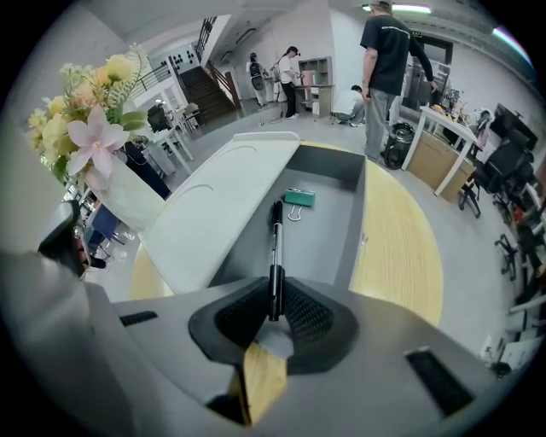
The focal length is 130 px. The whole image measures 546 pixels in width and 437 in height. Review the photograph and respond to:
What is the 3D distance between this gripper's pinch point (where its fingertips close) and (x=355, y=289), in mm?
103

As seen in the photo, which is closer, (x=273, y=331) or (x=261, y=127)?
(x=273, y=331)

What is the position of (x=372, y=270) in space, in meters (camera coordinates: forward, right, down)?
(0.128, 0.115, 0.068)

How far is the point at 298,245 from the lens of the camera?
6.16 inches

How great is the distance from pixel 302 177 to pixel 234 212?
0.472 feet

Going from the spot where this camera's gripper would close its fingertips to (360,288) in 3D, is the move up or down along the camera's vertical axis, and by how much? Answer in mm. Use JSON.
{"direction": "down", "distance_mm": 33}

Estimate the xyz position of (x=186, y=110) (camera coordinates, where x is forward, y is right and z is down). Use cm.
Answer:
(257.5, -258.7, -295.1)

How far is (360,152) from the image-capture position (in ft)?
4.694

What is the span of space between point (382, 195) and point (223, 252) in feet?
0.812

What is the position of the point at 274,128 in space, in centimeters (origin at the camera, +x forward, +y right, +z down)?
(233.8, -6.5, -175.8)

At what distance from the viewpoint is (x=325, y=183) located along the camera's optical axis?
7.99 inches

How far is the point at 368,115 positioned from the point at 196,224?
146.6 cm

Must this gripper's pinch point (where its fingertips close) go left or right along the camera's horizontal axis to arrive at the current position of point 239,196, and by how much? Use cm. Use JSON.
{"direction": "left", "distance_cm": 3.4}

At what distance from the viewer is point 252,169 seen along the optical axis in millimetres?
157

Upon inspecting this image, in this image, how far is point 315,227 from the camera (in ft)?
0.542

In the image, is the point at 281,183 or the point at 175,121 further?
the point at 175,121

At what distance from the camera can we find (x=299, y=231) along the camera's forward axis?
0.545 ft

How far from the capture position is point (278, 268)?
112 mm

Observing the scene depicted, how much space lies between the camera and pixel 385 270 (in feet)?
0.404

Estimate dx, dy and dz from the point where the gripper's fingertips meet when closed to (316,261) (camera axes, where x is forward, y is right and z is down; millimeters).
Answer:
(34, 53, 2)

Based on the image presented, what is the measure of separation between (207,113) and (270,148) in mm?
5059

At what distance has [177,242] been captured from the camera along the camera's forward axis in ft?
0.357

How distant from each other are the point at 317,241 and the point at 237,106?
16.466ft

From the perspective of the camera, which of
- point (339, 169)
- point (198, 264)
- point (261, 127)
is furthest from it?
point (261, 127)

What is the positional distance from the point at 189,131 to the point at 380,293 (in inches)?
190.86

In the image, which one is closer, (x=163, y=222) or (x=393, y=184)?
(x=163, y=222)

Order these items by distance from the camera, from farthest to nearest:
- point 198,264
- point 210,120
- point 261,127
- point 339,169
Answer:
point 210,120 > point 261,127 > point 339,169 > point 198,264
